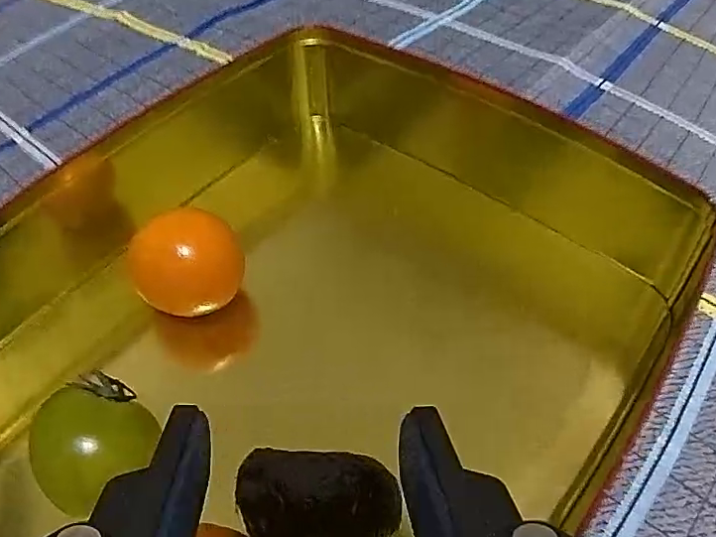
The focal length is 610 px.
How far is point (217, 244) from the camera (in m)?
0.18
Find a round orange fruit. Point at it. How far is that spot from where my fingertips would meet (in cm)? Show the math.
Where the fingertips would meet: at (304, 433), depth ≈ 12.9 cm
Round orange fruit: at (185, 257), depth ≈ 18.2 cm
Forward = object depth - fingertip depth = 18.2 - 12.9 = 5.3 cm
Right of the fingertips ≈ -3.5 cm
Down from the fingertips ≈ -3.9 cm
Total distance = √(forward² + right² + down²) = √(5.3² + (-3.5)² + (-3.9)²) = 7.5 cm
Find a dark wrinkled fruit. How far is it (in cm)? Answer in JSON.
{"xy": [317, 512], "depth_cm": 12.0}
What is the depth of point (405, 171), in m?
0.24
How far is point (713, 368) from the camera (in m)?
0.17
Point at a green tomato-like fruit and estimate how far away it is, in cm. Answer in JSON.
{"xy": [92, 432], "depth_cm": 14.2}
